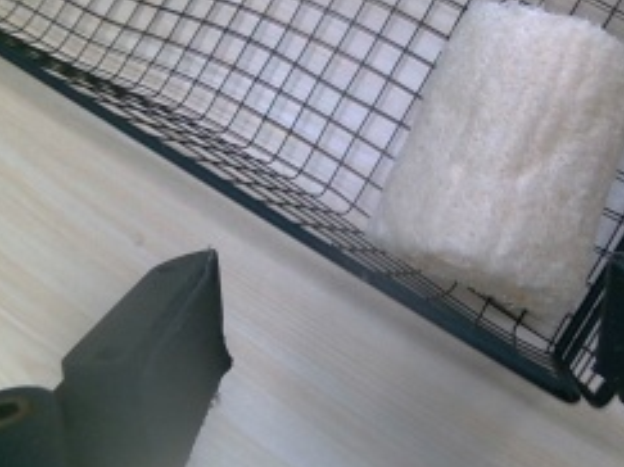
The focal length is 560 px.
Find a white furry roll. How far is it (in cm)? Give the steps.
Position in the image: (504, 173)
Edges: (464, 284), (573, 18)
Span in pixels = sqrt((573 - 464)**2 + (284 - 18)**2) = 287 px
Actual span ~ 7.7 cm
Depth = focal length * actual span / span in pixels = 560 * 7.7 / 287 = 15.0 cm
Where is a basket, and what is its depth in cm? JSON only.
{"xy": [247, 52], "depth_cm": 24.2}
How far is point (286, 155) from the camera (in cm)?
23.2
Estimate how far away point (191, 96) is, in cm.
24.8
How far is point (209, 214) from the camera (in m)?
0.239
